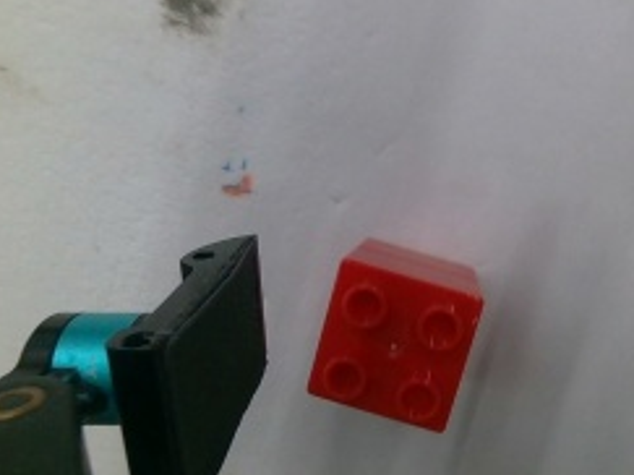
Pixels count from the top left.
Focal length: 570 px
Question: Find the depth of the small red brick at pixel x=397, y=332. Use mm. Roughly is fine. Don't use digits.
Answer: One hundred seventeen millimetres.

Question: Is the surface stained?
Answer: Yes, it has a few marks.

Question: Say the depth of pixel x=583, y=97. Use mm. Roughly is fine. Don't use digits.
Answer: One hundred thirty-seven millimetres.

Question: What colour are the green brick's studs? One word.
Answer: Red

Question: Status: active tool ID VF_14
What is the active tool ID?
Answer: The active tool ID is VF_14.

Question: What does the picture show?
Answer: A red toy brick with four studs sits on a white surface next to a black gripper part with a teal piece.

